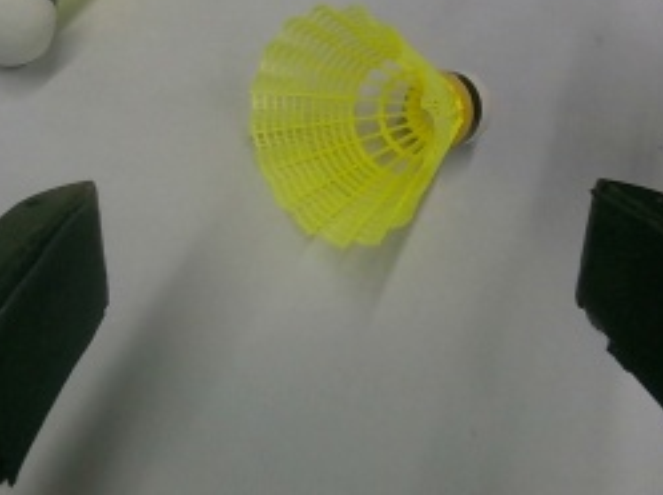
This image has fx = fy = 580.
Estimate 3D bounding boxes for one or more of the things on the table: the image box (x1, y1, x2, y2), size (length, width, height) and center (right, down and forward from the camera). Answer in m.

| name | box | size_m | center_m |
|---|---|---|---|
| yellow shuttlecock | [250, 5, 485, 248] | [0.062, 0.061, 0.048] | [0.010, -0.043, 0.171] |

